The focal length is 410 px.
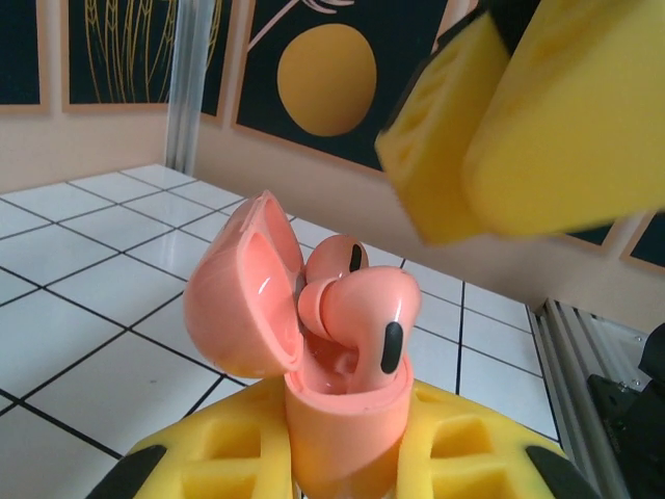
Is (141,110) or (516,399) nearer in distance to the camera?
(516,399)

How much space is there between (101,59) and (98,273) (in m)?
0.35

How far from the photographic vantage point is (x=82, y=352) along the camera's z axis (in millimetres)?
330

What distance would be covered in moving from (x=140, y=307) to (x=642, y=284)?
2.346 ft

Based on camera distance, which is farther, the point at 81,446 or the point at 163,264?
the point at 163,264

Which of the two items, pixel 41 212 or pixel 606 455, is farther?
pixel 41 212

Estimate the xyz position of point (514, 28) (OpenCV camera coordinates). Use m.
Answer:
(0.047, -0.057, 0.104)

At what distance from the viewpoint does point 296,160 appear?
0.75 m

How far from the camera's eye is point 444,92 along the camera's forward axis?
0.09m

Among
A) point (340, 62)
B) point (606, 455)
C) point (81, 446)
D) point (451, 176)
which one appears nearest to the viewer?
point (451, 176)

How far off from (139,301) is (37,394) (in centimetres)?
13.0

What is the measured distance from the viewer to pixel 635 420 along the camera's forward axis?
1.271 ft

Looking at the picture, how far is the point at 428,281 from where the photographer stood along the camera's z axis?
0.62 meters

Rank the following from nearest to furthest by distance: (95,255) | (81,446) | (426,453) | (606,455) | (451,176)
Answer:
(426,453) < (451,176) < (81,446) < (606,455) < (95,255)

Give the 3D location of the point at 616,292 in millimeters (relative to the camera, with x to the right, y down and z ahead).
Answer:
(459, 65, 653)

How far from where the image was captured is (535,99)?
0.06 meters

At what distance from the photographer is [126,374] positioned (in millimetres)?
322

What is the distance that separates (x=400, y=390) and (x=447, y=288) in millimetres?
580

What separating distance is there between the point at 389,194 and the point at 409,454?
677mm

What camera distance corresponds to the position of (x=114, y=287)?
0.41 metres

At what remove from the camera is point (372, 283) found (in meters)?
0.07

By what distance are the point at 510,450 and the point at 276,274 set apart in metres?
0.05

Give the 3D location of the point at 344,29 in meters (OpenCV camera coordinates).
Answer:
(0.023, -0.361, 0.664)
